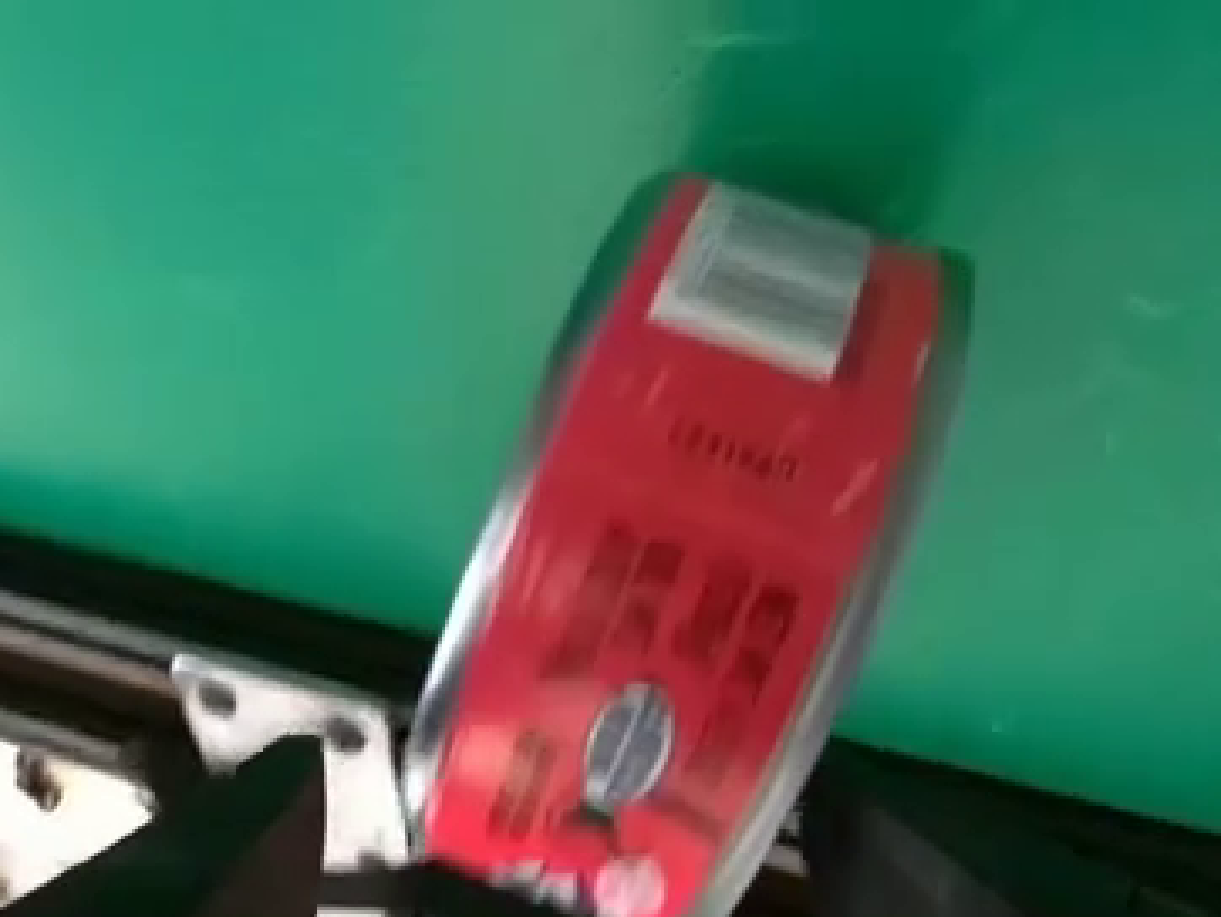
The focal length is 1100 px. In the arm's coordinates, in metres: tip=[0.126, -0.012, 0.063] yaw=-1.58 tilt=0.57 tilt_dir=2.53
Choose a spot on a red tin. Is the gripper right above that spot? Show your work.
Red tin: at (686, 551)
Going straight down, the gripper lands at: (720, 357)
Error right in the image ≈ 0.007 m (measured in the arm's xy plane; from this camera angle, the point appears left of the landing spot)
Error up in the image ≈ 0.030 m (measured in the arm's xy plane; from this camera angle, the point appears below the landing spot)
Image right, in the arm's axes = (cos(yaw), sin(yaw)) = (cos(-1.58), sin(-1.58)) = (-0.009, -1.000)
Image up, in the arm's axes = (-sin(yaw), cos(yaw)) = (1.000, -0.009)
Move = error right * image right + error up * image up = 0.007 * (-0.009, -1.000) + 0.030 * (1.000, -0.009) = (0.030, -0.007) m
Goal = tip + move = (0.126, -0.012) + (0.030, -0.007) = (0.156, -0.019) m
Length of the move = sqrt(0.030^2 + (-0.007)^2) = 0.031 m
Lined up (within 0.02 m)? 0.031 >= 0.02, so no
